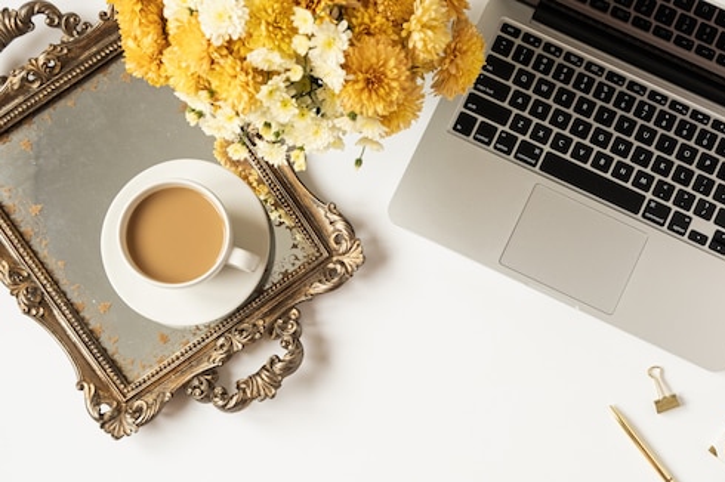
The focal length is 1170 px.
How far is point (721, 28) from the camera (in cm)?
94.6
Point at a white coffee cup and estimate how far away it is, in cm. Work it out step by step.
Location: (179, 235)
Opposite edges: (120, 216), (259, 260)
Size in pixels = √((259 - 120)² + (260 - 216)²) = 146 px
Physical size ≈ 11.6 cm
Depth = focal length · physical size / size in pixels = 1170 · 11.6 / 146 = 93.0 cm
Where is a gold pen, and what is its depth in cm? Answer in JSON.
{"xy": [662, 473], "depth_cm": 99.0}
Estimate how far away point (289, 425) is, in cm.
100.3
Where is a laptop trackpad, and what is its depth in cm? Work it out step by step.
Location: (573, 249)
Opposite edges: (518, 223), (629, 275)
Size in pixels = √((629 - 518)² + (275 - 223)²) = 123 px
Physical size ≈ 10.4 cm
Depth = focal length · physical size / size in pixels = 1170 · 10.4 / 123 = 98.9 cm
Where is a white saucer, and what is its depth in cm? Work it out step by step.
Location: (212, 289)
Opposite edges: (142, 315), (241, 179)
Size in pixels = √((241 - 142)² + (315 - 179)²) = 168 px
Physical size ≈ 13.8 cm
Depth = focal length · physical size / size in pixels = 1170 · 13.8 / 168 = 96.1 cm
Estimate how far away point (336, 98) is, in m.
0.802
